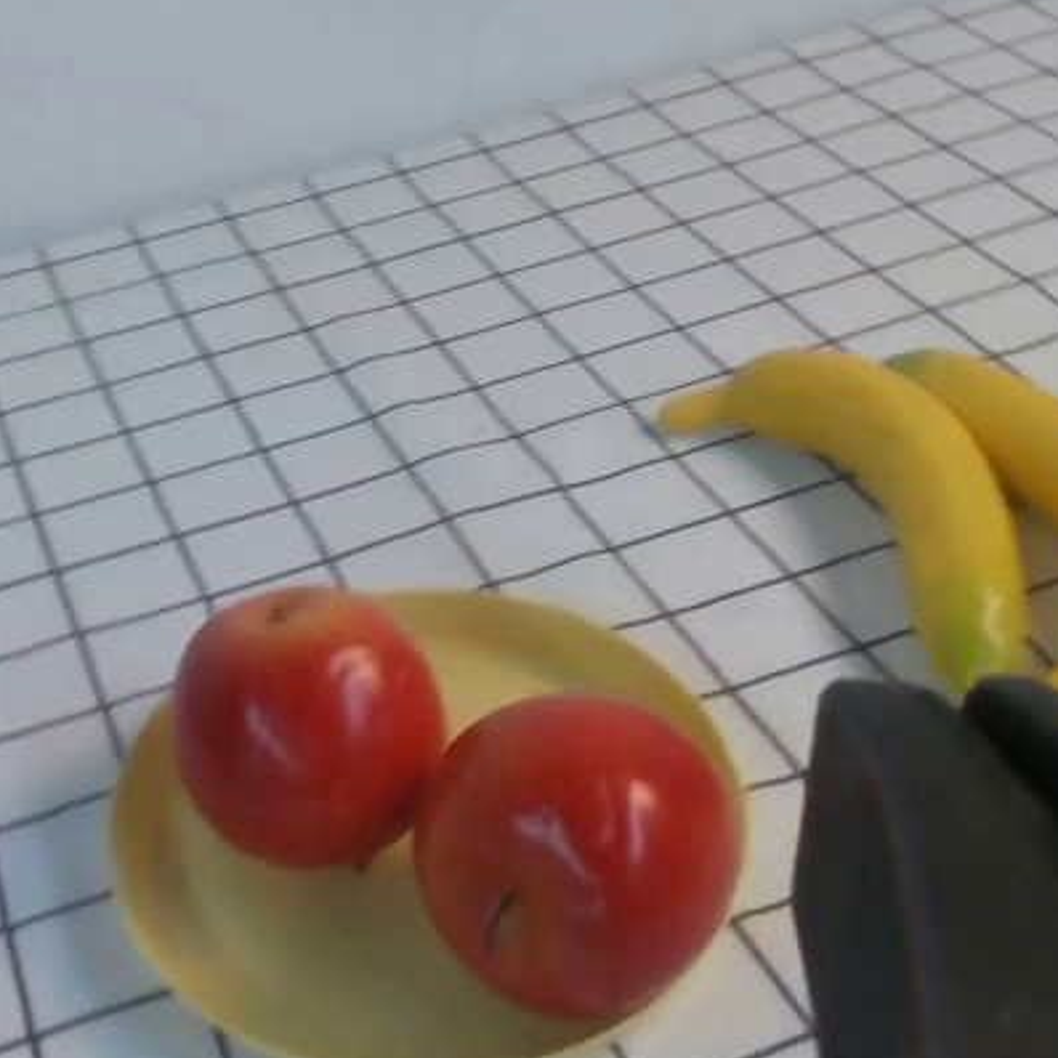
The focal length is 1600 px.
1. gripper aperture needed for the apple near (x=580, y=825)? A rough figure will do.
Roughly 0.08 m.
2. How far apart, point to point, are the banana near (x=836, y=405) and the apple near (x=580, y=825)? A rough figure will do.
Roughly 0.25 m.
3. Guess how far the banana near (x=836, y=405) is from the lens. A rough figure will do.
Roughly 0.57 m.
